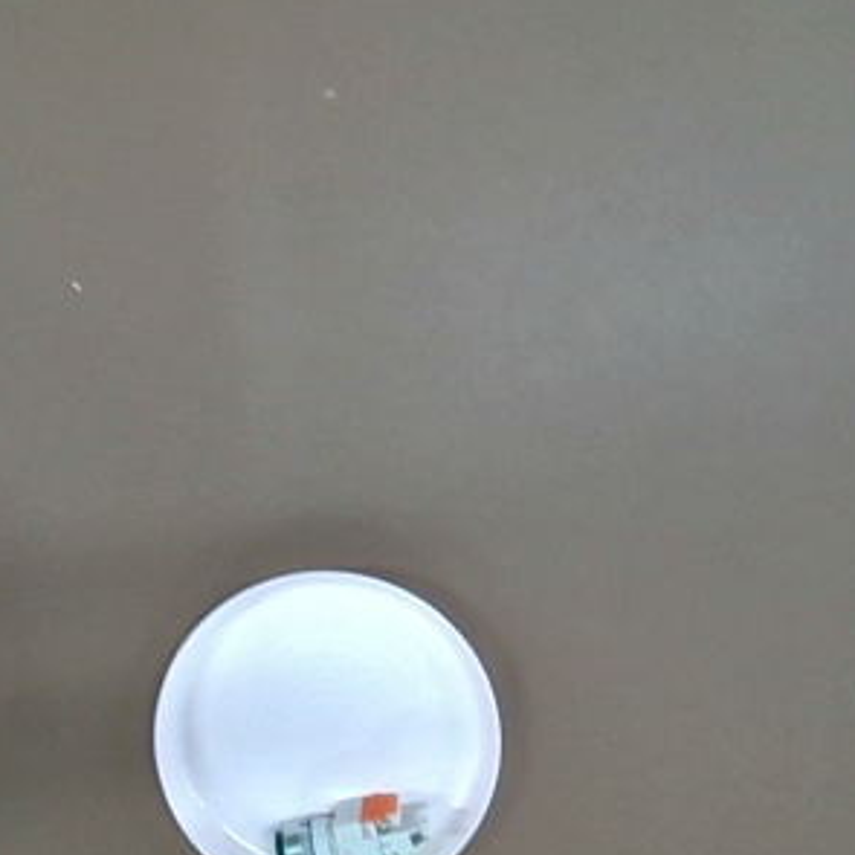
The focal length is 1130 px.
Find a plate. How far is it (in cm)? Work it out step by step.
Pixel: (323, 691)
Endpoints: (155, 740), (499, 740)
Apparent size = 499 - 155 = 344 px
True size ~ 18.4 cm
Depth = focal length * true size / apparent size = 1130 * 18.4 / 344 = 60.4 cm
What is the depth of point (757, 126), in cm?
57.3
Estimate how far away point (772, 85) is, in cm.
57.1
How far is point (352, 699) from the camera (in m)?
0.605
